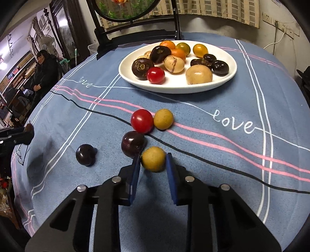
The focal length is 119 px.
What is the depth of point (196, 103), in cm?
17.1
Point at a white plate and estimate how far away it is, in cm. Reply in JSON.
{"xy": [229, 77], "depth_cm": 14.5}
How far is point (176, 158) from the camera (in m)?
0.13
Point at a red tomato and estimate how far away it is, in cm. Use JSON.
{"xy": [142, 120], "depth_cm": 14.7}
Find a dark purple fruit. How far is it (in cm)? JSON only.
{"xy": [133, 144], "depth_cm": 13.3}
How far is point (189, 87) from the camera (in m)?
0.15
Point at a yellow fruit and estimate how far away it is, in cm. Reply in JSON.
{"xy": [153, 159], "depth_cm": 11.6}
